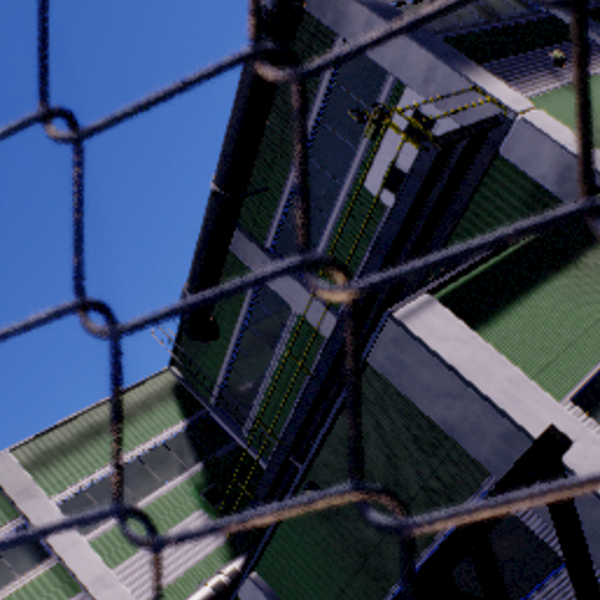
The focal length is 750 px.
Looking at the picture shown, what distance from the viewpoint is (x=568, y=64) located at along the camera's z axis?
20.7 metres

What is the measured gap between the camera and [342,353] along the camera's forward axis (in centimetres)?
2003

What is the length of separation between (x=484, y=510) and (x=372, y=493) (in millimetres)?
39

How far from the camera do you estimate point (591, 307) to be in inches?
494

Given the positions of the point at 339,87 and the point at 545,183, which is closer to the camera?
the point at 545,183

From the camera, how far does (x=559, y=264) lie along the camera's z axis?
1319 centimetres

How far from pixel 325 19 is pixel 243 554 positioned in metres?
15.9

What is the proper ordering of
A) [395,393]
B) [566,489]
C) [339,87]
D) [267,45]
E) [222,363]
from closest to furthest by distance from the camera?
[566,489]
[267,45]
[395,393]
[339,87]
[222,363]

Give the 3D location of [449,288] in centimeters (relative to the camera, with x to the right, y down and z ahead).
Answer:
(234, -15, 1168)

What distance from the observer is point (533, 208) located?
17396 millimetres

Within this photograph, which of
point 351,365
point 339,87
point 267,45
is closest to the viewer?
point 351,365

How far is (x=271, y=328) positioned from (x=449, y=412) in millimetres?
15268

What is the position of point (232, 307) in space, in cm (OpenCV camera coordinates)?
(-232, 33, 2604)

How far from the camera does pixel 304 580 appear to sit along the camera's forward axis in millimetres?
14480

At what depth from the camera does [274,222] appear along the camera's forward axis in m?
23.2

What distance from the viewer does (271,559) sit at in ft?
49.2

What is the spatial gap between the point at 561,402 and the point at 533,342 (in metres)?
1.18

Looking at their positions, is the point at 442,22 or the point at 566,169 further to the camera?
the point at 442,22

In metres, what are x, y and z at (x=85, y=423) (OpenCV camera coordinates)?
(-7.74, 4.54, 26.85)

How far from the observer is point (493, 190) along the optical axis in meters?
17.9

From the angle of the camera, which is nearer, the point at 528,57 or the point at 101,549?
the point at 528,57

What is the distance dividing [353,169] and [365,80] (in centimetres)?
226

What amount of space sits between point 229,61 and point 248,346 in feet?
86.0
